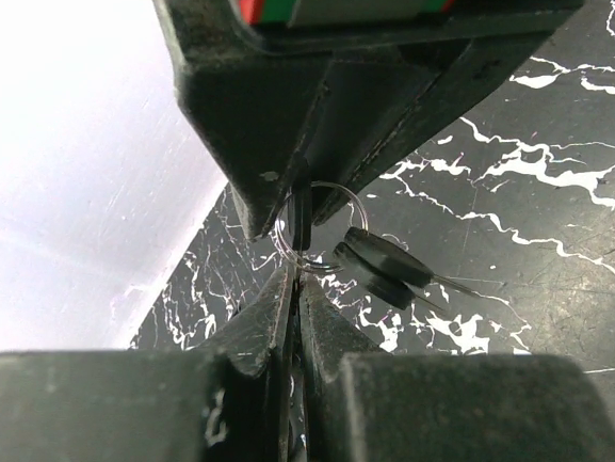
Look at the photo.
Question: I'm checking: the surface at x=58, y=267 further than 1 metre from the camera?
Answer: No

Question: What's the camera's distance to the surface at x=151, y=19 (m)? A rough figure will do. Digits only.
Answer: 0.49

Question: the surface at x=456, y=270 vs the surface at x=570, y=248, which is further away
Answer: surface at x=456, y=270

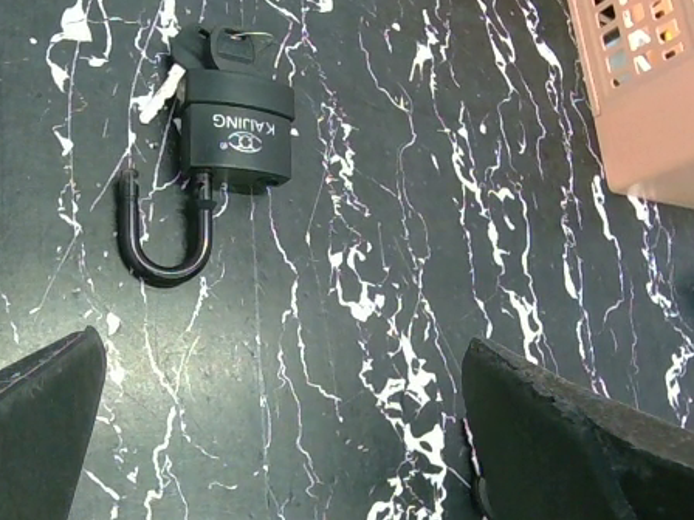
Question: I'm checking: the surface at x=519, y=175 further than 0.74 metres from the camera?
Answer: No

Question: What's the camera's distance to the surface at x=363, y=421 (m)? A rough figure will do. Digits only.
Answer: 0.31

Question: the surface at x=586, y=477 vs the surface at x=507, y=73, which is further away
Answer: surface at x=507, y=73

